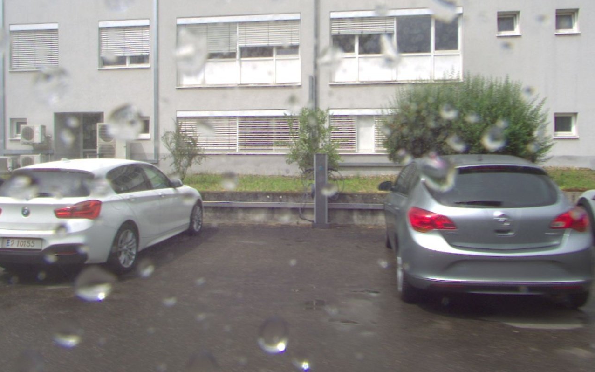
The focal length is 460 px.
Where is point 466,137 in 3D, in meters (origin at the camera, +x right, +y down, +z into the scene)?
(3.57, -1.01, 9.88)

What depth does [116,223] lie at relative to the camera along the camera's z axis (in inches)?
219

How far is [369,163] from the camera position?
14958mm

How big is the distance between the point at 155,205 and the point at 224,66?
31.9 ft

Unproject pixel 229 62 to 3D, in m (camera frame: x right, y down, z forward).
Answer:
(-2.32, -4.07, 15.43)

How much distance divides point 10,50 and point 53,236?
14294 mm

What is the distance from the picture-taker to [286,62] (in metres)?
15.2

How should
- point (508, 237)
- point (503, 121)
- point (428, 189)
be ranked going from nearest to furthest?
point (508, 237) → point (428, 189) → point (503, 121)

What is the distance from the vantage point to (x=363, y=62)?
14986 millimetres

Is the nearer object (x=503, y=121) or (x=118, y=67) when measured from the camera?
(x=503, y=121)

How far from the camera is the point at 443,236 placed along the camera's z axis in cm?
435

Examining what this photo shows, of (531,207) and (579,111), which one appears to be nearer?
(531,207)

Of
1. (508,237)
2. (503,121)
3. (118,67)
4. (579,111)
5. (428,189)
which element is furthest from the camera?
(118,67)

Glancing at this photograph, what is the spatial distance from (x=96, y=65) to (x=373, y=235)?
12.1 m

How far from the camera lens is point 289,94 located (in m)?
15.1

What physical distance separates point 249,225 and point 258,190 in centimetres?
111

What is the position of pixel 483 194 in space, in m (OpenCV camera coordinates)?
(1.68, 0.07, 4.24)

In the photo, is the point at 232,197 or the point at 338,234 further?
the point at 232,197

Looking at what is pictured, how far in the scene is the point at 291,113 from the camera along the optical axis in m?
15.2

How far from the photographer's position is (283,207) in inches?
385

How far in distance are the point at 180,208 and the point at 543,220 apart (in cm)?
535

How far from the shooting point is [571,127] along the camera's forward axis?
14685 mm

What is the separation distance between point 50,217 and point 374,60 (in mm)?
11974
